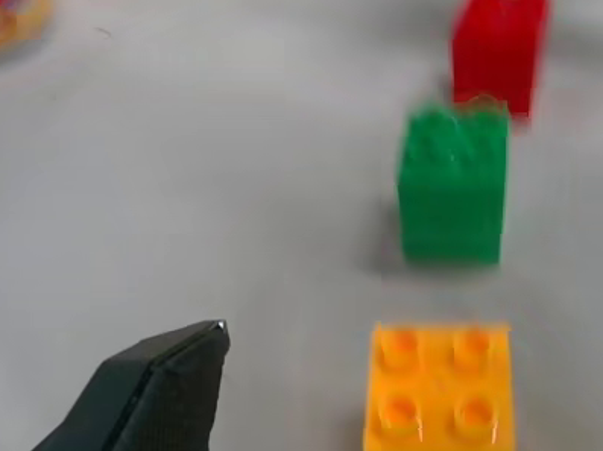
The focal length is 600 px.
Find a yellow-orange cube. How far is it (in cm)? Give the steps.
Location: (439, 436)
Edges: (366, 417), (514, 417)
Size in the image = 514 - 366 = 148 px
True size ~ 3.0 cm
Depth = focal length * true size / size in the image = 600 * 3.0 / 148 = 12.2 cm
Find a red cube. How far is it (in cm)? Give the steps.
Location: (500, 26)
Edges: (453, 35), (538, 51)
Size in the image = sqrt((538 - 453)**2 + (51 - 35)**2) = 86 px
True size ~ 2.9 cm
Depth = focal length * true size / size in the image = 600 * 2.9 / 86 = 20.2 cm
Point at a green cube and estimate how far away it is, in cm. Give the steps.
Location: (453, 151)
Edges: (448, 259), (455, 111)
Size in the image = sqrt((455 - 448)**2 + (259 - 111)**2) = 148 px
True size ~ 4.4 cm
Depth = focal length * true size / size in the image = 600 * 4.4 / 148 = 17.8 cm
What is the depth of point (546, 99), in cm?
23.0
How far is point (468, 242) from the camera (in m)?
0.18
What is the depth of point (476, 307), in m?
0.18
